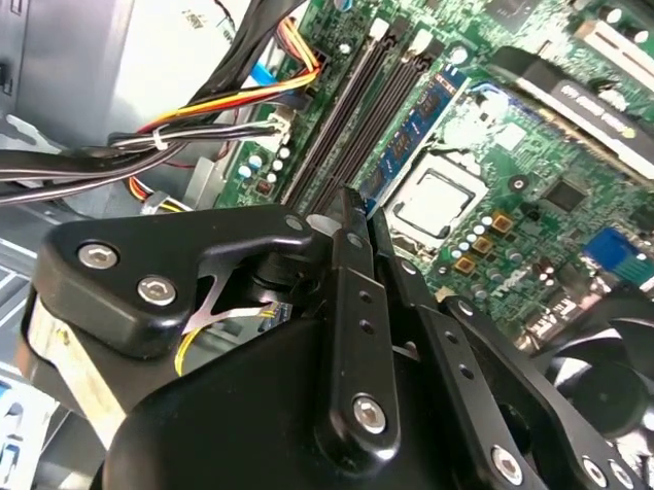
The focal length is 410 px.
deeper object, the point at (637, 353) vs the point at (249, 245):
the point at (637, 353)
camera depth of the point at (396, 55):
205 millimetres
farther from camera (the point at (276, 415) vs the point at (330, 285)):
the point at (330, 285)
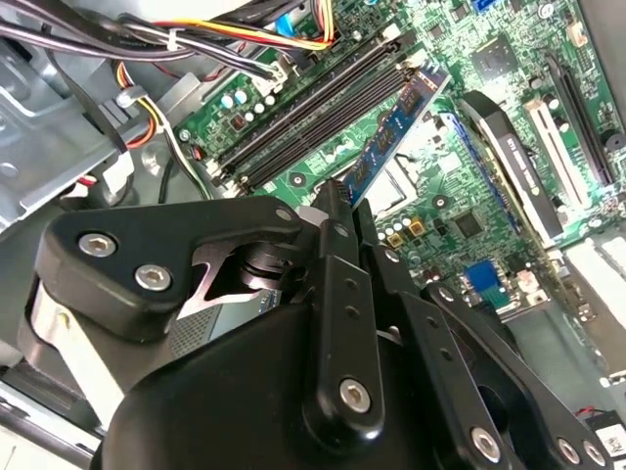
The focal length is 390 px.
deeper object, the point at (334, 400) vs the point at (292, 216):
the point at (292, 216)
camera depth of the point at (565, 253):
296 millimetres
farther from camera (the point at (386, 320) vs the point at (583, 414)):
the point at (583, 414)
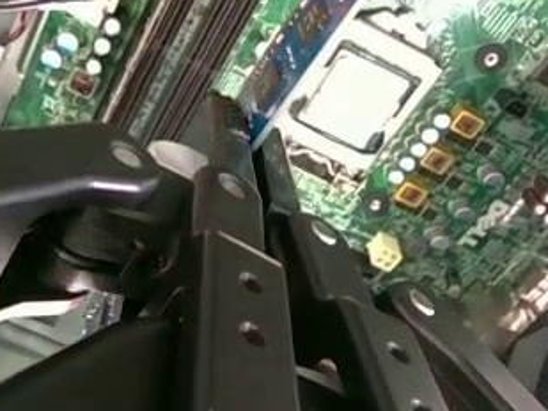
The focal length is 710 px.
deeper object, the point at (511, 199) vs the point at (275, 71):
the point at (511, 199)
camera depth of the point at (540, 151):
300 millimetres
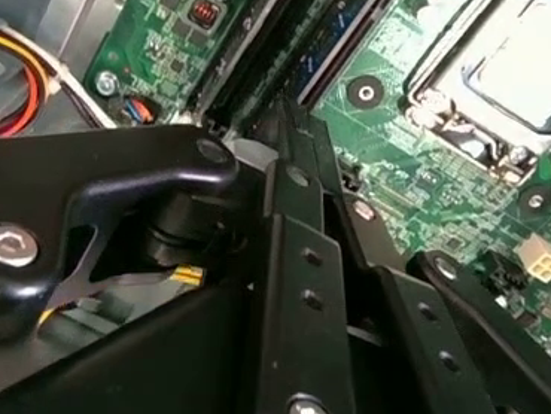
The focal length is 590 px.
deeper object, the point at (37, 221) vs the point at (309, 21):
the point at (309, 21)
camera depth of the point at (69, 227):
86 millimetres
